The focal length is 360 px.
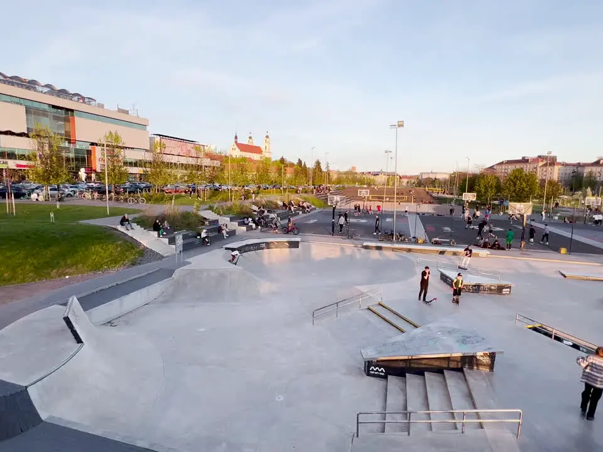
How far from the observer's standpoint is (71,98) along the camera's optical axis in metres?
63.9

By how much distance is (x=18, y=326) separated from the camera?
8944 millimetres

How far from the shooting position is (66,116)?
6144cm

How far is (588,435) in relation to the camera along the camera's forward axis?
5.98m

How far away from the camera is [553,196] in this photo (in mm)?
60943

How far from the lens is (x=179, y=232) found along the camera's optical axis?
21702 mm

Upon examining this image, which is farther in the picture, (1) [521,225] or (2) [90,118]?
(2) [90,118]

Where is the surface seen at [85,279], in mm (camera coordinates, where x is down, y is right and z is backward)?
(2178, -8846, -14631)

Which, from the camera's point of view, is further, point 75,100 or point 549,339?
point 75,100

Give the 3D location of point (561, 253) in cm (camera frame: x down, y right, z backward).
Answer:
(173, 1644, -2255)

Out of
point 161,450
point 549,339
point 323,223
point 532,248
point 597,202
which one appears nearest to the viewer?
point 161,450

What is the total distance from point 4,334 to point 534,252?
26.5 meters

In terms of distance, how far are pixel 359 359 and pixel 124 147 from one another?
72.8 meters

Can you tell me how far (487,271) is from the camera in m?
17.9

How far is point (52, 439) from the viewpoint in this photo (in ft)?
18.4

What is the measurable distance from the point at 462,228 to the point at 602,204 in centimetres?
3275

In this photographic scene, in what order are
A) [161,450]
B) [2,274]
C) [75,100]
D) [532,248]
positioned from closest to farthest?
[161,450], [2,274], [532,248], [75,100]

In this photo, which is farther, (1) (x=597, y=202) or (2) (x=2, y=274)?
(1) (x=597, y=202)

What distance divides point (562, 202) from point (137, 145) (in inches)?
3394

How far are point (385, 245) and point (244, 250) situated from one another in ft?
29.5

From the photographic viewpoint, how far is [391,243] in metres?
23.9

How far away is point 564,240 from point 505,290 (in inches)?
759

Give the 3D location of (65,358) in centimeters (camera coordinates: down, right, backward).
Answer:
(268, -477, -722)
